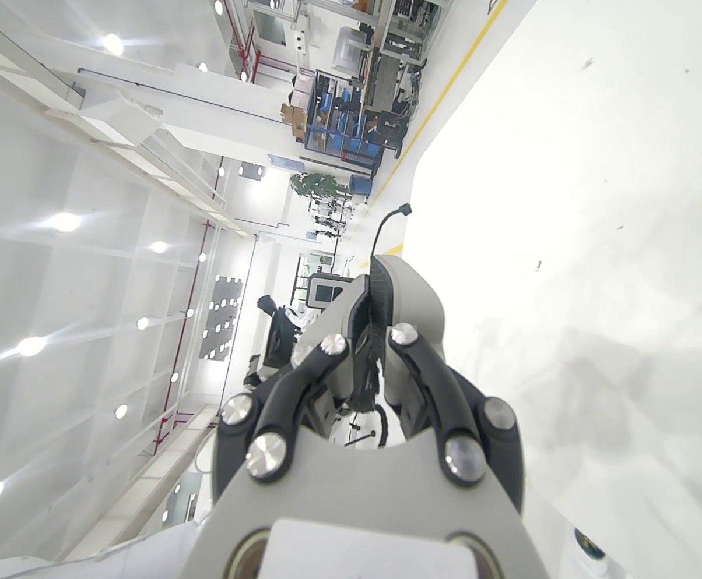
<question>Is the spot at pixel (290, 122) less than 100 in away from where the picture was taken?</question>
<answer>No.</answer>
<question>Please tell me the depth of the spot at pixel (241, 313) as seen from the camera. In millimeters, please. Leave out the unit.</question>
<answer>7262</answer>
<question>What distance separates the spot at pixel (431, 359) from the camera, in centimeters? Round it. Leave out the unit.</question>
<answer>8</answer>
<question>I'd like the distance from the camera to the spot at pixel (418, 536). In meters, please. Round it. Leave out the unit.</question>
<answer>0.05</answer>
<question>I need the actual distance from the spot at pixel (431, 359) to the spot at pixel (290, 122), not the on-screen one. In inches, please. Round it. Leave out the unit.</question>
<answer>203</answer>
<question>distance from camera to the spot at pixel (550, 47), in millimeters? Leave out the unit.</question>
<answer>280</answer>
